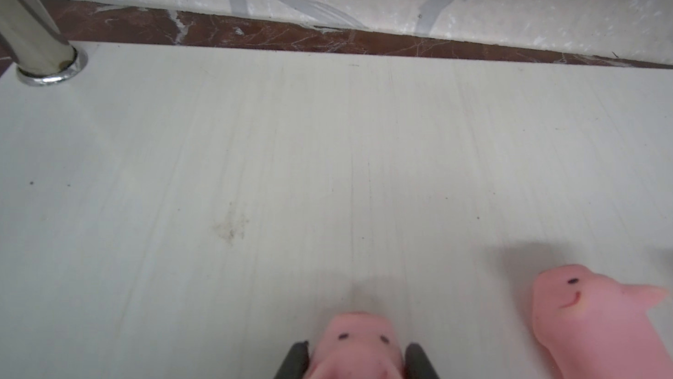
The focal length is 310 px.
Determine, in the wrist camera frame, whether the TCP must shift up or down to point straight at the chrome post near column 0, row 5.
Up.
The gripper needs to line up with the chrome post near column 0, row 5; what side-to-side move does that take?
15.3 centimetres to the left.
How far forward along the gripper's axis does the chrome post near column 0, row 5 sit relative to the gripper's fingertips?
About 9.2 centimetres.
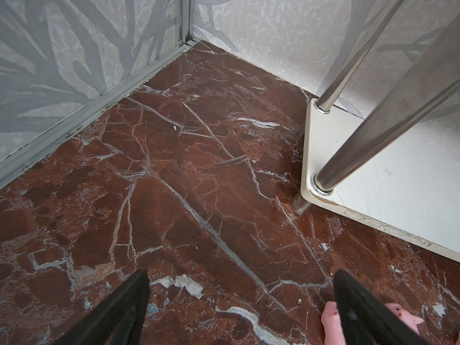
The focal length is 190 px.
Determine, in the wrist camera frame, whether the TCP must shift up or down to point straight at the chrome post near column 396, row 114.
Up.
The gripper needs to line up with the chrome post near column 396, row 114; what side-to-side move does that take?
12.1 centimetres to the right.
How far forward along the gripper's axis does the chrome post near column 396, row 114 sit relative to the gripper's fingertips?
About 9.0 centimetres.
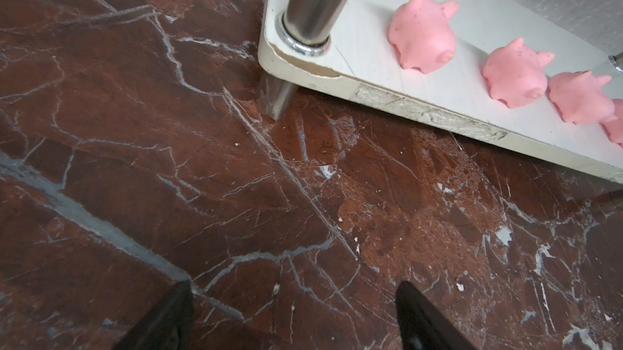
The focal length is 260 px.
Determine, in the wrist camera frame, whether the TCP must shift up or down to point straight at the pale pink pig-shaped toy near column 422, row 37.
Up.
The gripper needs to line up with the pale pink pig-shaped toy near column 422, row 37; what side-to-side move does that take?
7.2 centimetres to the right.
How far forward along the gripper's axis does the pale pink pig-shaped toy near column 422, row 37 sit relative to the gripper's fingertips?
About 9.2 centimetres.
